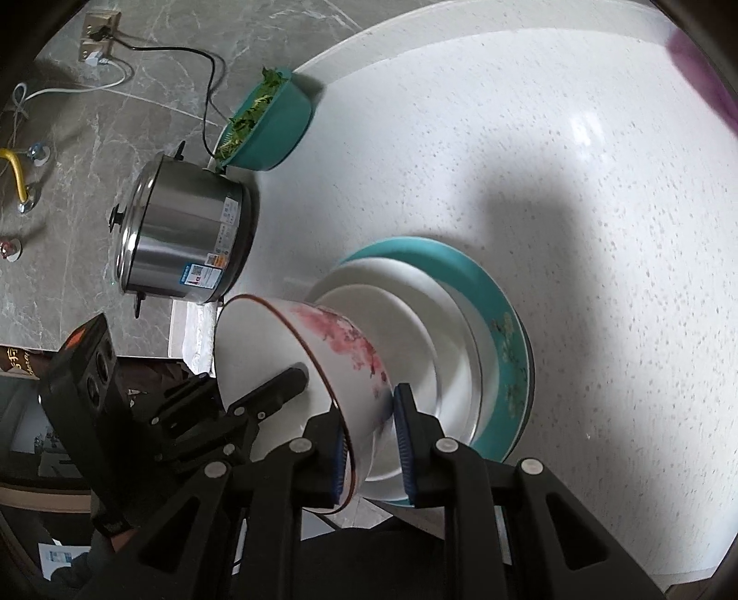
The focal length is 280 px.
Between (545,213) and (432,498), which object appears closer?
(432,498)

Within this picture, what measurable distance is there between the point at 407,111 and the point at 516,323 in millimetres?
276

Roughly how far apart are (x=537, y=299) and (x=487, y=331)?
2.25 inches

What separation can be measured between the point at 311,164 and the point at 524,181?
29.7 centimetres

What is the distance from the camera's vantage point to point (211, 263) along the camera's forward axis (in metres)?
0.387

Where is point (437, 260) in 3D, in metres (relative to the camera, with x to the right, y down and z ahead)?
(0.046, -0.041, 0.186)

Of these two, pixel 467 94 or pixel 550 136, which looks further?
pixel 467 94

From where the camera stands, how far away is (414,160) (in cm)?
25.6

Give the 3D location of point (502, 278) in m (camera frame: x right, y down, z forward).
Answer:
(0.102, -0.033, 0.201)

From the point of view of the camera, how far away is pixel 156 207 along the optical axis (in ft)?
0.944

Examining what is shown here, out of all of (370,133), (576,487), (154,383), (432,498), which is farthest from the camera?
(154,383)

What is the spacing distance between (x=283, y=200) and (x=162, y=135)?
432 mm

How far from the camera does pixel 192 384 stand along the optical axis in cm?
18.0

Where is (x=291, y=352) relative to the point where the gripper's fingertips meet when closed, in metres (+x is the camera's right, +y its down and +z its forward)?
(-0.052, -0.016, 0.049)

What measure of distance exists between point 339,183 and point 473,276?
0.761 ft

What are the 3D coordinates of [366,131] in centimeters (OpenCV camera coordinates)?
(-0.5, -24.2, 30.3)

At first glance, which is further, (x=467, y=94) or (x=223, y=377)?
(x=467, y=94)

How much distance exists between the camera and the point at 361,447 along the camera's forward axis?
0.101m

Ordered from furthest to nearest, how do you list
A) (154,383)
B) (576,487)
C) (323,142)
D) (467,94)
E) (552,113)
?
(154,383) > (323,142) > (467,94) > (552,113) > (576,487)

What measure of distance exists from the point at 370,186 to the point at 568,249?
0.701ft

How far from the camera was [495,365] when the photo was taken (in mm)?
162

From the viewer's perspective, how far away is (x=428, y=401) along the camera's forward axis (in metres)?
0.147

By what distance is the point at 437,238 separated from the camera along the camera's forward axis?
23.7cm

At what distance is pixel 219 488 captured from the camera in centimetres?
5.8

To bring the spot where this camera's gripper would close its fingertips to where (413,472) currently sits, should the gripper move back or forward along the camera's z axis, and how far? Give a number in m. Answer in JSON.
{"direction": "back", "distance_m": 0.057}

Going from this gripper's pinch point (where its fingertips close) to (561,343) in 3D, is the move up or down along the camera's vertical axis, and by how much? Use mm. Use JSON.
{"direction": "up", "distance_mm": 20}

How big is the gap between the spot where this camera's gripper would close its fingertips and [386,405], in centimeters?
1.3
